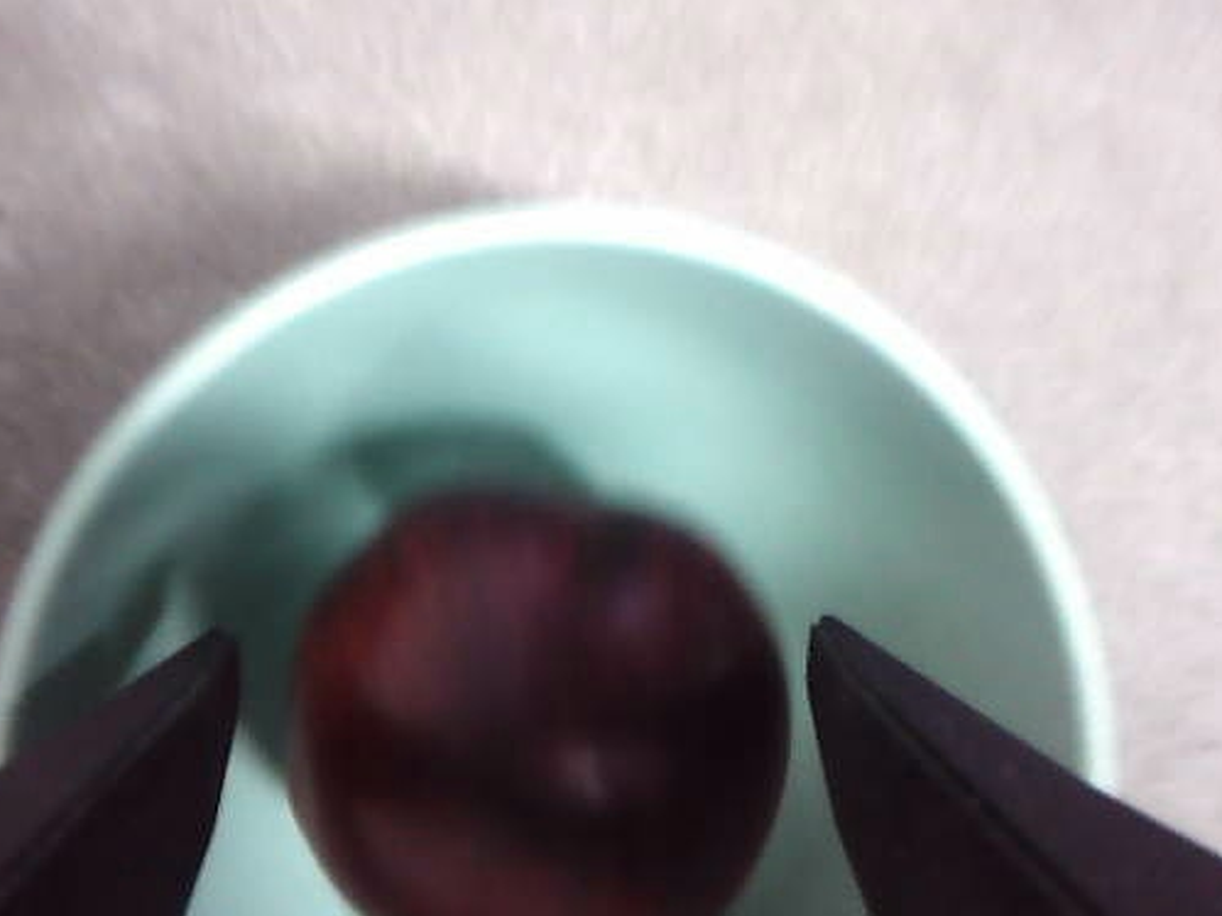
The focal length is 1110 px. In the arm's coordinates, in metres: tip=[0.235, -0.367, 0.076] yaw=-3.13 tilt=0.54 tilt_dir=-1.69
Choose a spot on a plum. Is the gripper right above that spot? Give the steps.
Plum: pixel (547, 718)
Going straight down, the gripper lands at: (537, 655)
Error right in the image ≈ 0.000 m
Error up in the image ≈ -0.006 m
Image right, in the arm's axes = (cos(yaw), sin(yaw)) = (cos(-3.13), sin(-3.13)) = (-1.000, -0.012)
Image up, in the arm's axes = (-sin(yaw), cos(yaw)) = (0.012, -1.000)
Move = error right × image right + error up × image up = 0.000 × (-1.000, -0.012) + (-0.006) × (0.012, -1.000) = (0.000, 0.006) m
Target = tip + move = (0.235, -0.367) + (0.000, 0.006) = (0.235, -0.361) m
Distance to move = √(0.000² + 0.006²) = 0.006 m
Lined up (within 0.02 m)? 0.006 < 0.02, so yes
